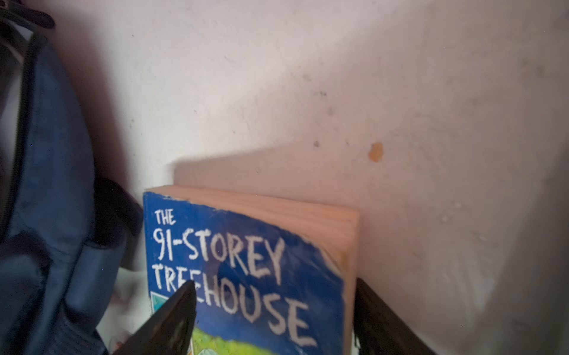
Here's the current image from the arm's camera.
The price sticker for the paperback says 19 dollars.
Q: In the left-right direction, how far is the point at (246, 261) from the fingers, in centimetres?
A: Left: 1.1 centimetres
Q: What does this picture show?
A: It shows a blue book with a hand-lettered title at a gripper's tips on a pale surface, beside some dark blue fabric.
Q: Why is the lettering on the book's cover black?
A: The lettering is actually white, on a blue background.
Q: Lining up with the bag at (46, 184) — what's the left/right and up/down move for the gripper, in centimetres?
A: Left: 16.1 centimetres / up: 1.9 centimetres
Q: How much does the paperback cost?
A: The paperback costs 19 dollars.
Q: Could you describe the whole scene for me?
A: A book titled The 91-Storey Treehouse lies on a pale, speckled surface, with dark gripper tips at the bottom of the view. Dark blue fabric, possibly a bag, is on the left, and soft shadows fall across the surface.
Q: I'd like to know the vertical offset, gripper frame, from my fingers' line to the point at (246, 261). Answer in centimetres.
A: Up: 1.9 centimetres
Q: How far is the bag at (46, 184) in front of your fingers, counting only the direction they point, in centimetres?
A: 6.5 centimetres
